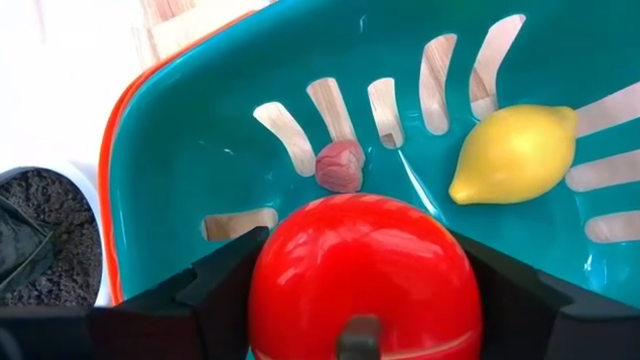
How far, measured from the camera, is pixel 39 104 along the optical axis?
0.778 ft

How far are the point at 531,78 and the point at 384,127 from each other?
2.97 inches

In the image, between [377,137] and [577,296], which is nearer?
[577,296]

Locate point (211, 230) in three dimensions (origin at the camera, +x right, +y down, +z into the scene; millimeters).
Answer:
(-54, 25, 161)

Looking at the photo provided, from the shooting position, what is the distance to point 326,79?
138mm

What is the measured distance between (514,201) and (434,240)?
0.10 metres

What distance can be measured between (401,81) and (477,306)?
11.3 cm

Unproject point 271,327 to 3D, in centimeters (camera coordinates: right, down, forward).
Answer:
(-1.0, 3.1, 6.9)

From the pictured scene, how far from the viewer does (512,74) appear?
6.40 inches

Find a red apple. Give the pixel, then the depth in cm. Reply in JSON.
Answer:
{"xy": [362, 279], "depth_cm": 6.6}

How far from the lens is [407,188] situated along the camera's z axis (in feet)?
0.60

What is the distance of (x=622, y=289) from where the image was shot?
0.15 m

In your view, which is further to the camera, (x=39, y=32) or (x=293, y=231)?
(x=39, y=32)

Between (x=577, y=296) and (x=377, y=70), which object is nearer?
(x=577, y=296)

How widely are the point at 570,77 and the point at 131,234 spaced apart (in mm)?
201

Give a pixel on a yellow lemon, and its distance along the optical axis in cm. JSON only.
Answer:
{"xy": [513, 153], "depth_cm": 13.8}

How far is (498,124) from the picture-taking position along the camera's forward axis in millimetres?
143

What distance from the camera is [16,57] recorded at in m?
0.24

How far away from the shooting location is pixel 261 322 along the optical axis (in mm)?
72
